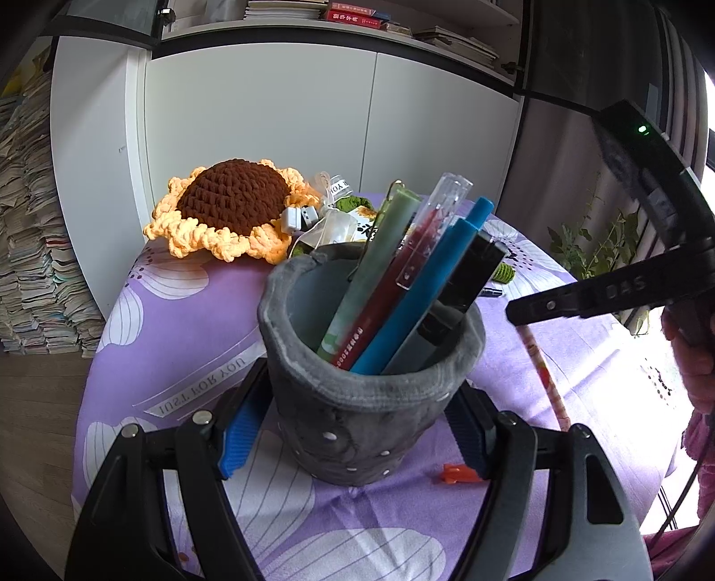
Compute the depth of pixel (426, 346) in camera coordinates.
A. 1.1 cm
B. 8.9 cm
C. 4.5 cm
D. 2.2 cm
B
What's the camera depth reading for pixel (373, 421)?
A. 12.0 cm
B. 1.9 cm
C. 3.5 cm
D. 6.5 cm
D
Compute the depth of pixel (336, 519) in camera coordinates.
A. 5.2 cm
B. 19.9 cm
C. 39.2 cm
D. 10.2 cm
D
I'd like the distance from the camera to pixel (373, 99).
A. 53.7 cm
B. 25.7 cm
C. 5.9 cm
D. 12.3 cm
A
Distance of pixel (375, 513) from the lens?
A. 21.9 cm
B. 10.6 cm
B
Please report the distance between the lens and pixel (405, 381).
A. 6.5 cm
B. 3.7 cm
A
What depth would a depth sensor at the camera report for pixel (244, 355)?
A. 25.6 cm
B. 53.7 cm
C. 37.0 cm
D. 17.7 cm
D
